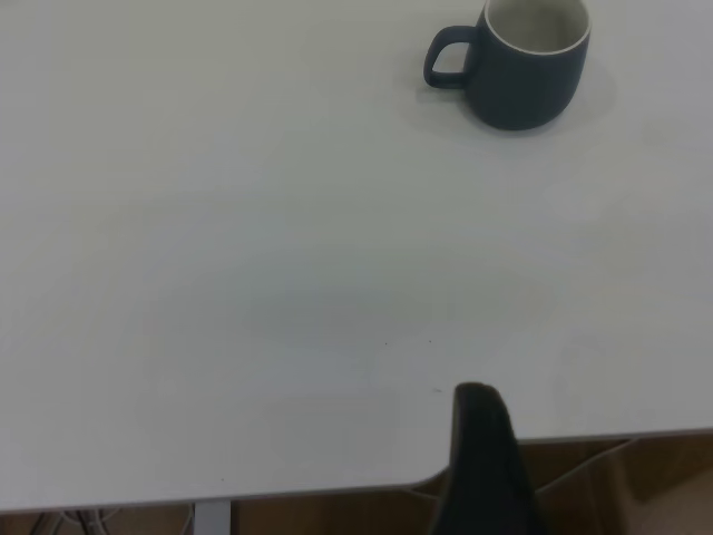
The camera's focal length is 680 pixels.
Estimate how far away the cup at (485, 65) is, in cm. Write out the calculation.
Actual span: about 12.2 cm
Opposite edges: (425, 65), (583, 65)
Span in the image = 583 - 425 = 158 px
Depth = focal length * actual span / span in the image = 680 * 12.2 / 158 = 52.5 cm
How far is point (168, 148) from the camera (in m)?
0.55
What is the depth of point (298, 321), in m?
0.49
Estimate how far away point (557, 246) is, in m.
0.52
